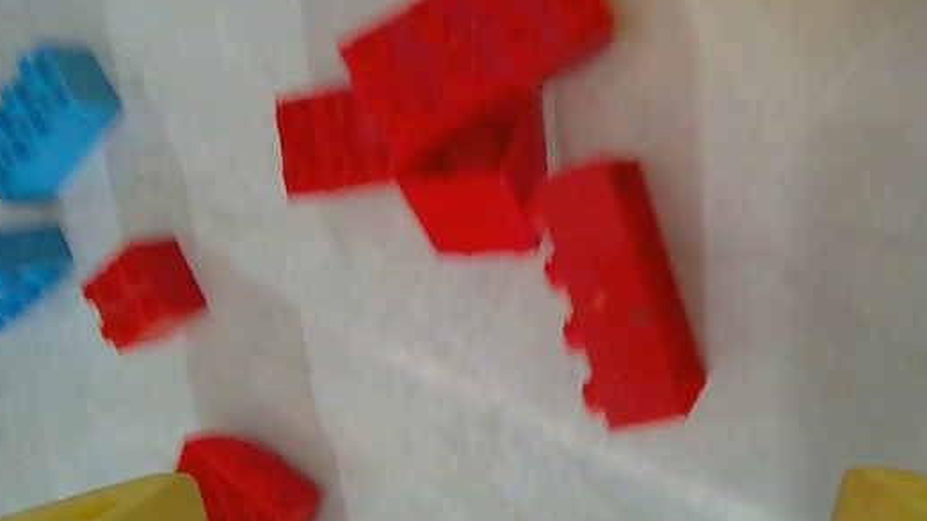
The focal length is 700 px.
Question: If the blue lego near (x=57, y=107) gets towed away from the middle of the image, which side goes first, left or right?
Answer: Left

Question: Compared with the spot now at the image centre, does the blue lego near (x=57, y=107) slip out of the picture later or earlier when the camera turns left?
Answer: Later

